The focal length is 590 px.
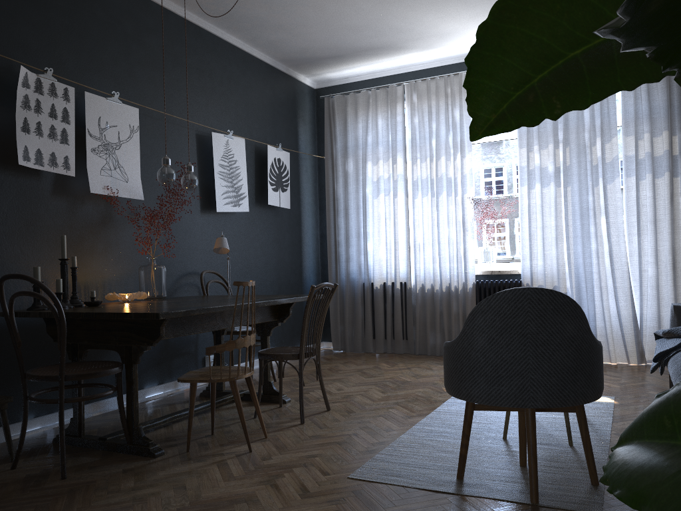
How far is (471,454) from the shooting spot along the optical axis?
278 cm

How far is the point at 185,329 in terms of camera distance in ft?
10.4

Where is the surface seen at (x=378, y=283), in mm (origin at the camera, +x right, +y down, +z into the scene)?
(393, 197, 6172)

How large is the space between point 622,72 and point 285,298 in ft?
10.7

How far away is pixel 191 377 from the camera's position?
295 cm

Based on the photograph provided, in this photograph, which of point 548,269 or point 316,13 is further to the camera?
point 548,269

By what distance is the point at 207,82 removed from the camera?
196 inches

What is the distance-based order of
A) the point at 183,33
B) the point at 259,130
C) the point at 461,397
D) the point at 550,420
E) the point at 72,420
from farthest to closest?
1. the point at 259,130
2. the point at 183,33
3. the point at 550,420
4. the point at 72,420
5. the point at 461,397

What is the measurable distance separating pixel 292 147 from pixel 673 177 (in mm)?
3569

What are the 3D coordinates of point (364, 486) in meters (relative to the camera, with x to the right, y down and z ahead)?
(0.10, 0.91, 2.42)

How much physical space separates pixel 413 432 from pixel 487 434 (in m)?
0.39

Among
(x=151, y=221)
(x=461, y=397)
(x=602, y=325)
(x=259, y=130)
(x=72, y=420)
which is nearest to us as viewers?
(x=461, y=397)

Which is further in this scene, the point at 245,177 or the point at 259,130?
the point at 259,130

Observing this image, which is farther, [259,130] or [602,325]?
[259,130]

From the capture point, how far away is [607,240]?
205 inches

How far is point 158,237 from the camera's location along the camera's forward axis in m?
3.98

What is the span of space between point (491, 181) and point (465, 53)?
1300 millimetres

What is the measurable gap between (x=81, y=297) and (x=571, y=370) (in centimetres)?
297

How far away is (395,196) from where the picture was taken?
6066mm

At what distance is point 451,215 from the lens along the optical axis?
578 centimetres

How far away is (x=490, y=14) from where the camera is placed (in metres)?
0.44

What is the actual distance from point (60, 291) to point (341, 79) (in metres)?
4.28

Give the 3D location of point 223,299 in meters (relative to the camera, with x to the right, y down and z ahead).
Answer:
(-0.76, 0.22, 3.82)
